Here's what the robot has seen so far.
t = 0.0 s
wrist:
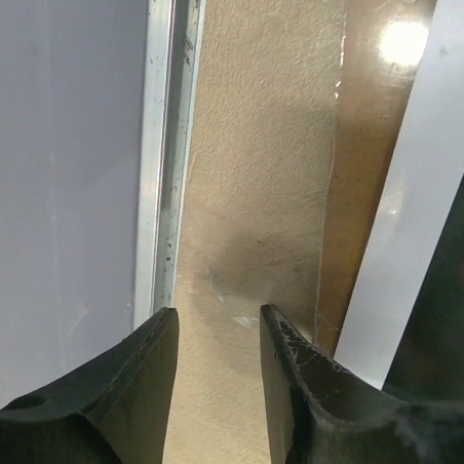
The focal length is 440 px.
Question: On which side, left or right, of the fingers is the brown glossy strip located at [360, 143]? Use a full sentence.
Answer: Measured against the claw, the brown glossy strip located at [360, 143] lies right.

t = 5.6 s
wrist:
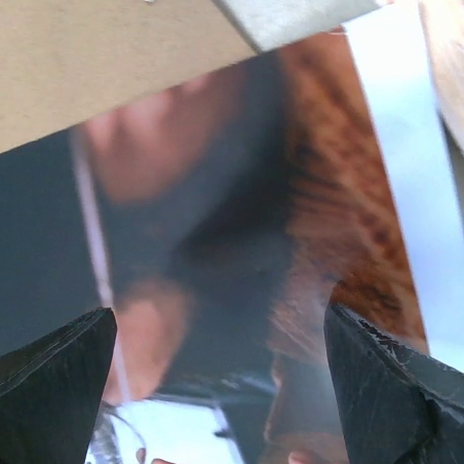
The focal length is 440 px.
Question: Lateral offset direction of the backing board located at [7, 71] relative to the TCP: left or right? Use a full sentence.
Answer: Relative to my fingers, the backing board located at [7, 71] is on my left.

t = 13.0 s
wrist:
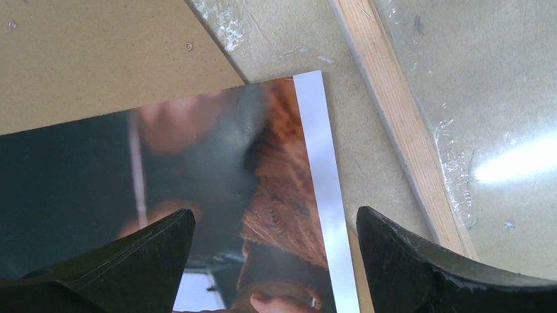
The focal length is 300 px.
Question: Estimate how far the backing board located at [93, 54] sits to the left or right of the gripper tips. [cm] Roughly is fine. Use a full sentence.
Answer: The arm's lateral step to align the jaws with the backing board located at [93, 54] is 11 centimeters to the left.

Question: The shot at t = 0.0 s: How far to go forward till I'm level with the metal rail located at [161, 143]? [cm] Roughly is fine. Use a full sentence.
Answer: For the fingertips to be even with the metal rail located at [161, 143], the arm must advance 5 centimeters.

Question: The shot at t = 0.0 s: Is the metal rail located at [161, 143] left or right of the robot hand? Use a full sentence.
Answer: The lateral correction needed for the metal rail located at [161, 143] is to the left.

